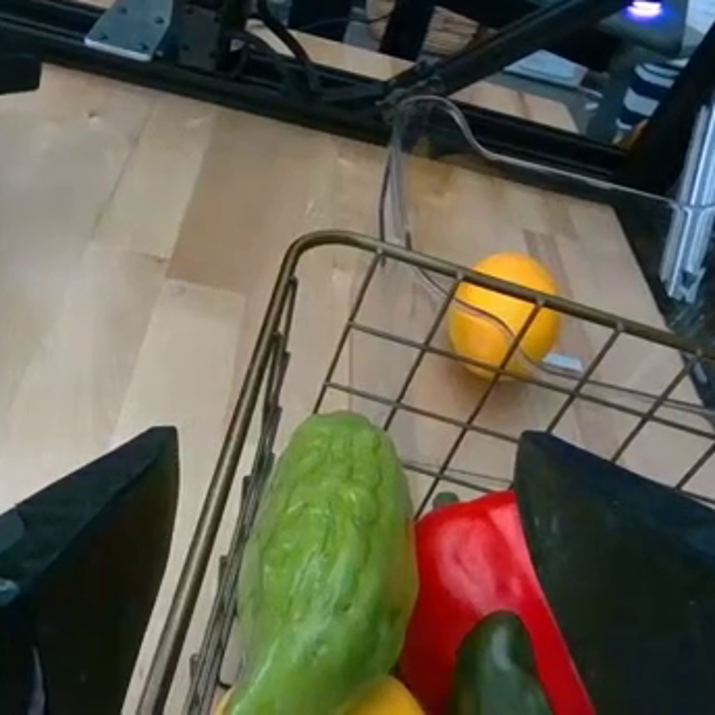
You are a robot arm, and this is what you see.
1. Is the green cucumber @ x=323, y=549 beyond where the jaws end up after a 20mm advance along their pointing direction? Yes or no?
yes
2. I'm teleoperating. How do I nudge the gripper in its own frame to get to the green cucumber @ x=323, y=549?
right by 1mm; down by 53mm; forward by 48mm
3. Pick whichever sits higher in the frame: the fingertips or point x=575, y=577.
the fingertips
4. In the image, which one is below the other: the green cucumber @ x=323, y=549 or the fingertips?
the green cucumber @ x=323, y=549
